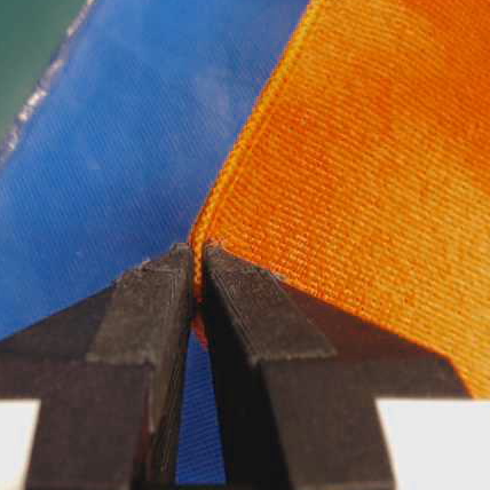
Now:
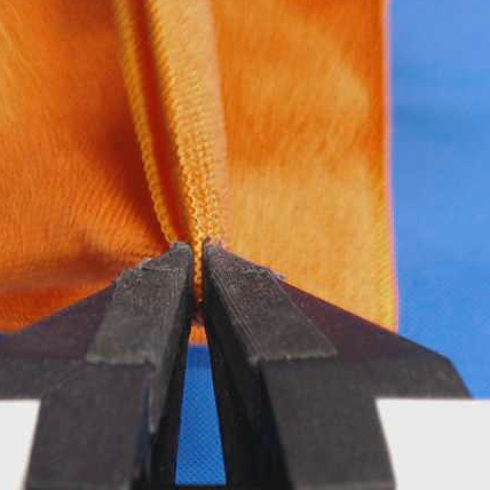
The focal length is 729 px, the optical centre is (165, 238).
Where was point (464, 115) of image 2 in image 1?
out of view
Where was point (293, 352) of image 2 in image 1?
on the gripper
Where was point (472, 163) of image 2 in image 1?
out of view
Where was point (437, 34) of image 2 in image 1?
out of view
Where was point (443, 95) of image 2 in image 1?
out of view
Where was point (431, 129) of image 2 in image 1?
out of view
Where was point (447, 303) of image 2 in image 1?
out of view
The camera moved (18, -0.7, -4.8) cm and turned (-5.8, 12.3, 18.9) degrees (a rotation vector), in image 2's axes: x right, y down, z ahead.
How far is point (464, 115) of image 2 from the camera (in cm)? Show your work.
In image 1: out of view, so can't triangulate
Estimated depth: about 24.9 cm
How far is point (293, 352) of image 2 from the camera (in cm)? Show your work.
In image 1: it moves with the camera, so can't triangulate
Estimated depth: about 8.4 cm
